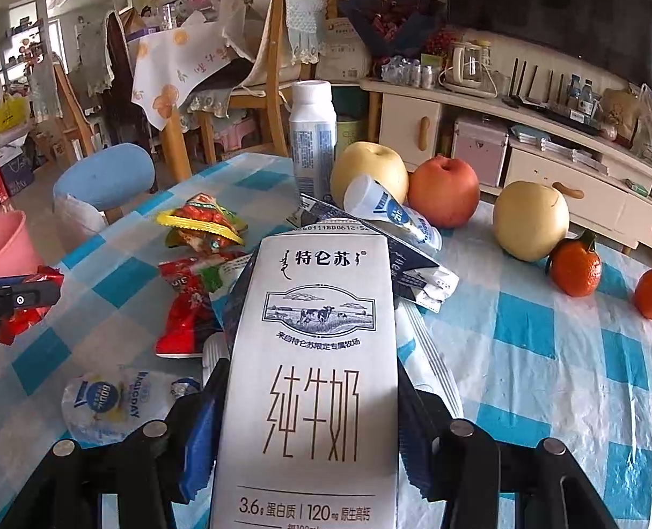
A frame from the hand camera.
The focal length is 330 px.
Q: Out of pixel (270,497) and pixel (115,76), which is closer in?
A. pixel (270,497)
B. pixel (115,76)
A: A
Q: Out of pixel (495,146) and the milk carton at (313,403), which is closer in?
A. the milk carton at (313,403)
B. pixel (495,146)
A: A
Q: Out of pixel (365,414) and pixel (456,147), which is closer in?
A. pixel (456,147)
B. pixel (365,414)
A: B
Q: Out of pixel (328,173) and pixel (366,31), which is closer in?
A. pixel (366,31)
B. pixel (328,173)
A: B
